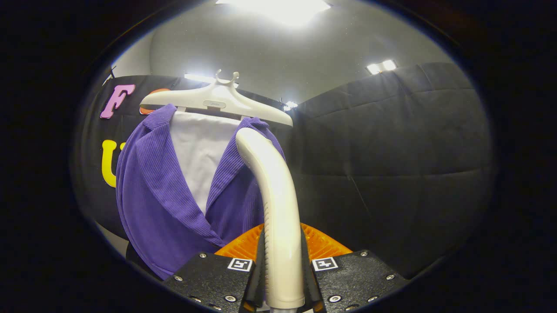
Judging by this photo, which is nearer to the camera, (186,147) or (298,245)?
(298,245)

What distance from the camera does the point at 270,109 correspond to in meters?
0.333

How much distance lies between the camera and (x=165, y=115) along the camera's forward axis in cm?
17.9

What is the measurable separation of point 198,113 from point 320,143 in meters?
0.631

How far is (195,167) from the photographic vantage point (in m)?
0.210

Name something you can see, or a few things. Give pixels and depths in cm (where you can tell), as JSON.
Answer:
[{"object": "cream curved plastic steamer wand", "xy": [273, 204], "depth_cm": 11.5}, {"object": "purple ribbed garment", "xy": [161, 200]}]

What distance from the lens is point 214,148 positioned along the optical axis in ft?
0.763

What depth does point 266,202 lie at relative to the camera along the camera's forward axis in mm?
119

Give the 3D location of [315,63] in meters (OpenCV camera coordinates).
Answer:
(0.507, -1.726, 1.628)

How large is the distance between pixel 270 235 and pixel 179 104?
0.314m

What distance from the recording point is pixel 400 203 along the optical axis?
0.353 metres

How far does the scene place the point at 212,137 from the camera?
9.29 inches

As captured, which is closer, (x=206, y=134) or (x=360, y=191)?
(x=206, y=134)

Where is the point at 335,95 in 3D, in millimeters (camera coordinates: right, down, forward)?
(308, -445, 709)

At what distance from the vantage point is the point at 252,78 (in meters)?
2.141

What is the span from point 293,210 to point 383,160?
50.5 centimetres

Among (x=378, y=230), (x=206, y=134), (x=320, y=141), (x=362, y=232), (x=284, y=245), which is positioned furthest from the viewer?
(x=320, y=141)

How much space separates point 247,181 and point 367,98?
67.4 centimetres
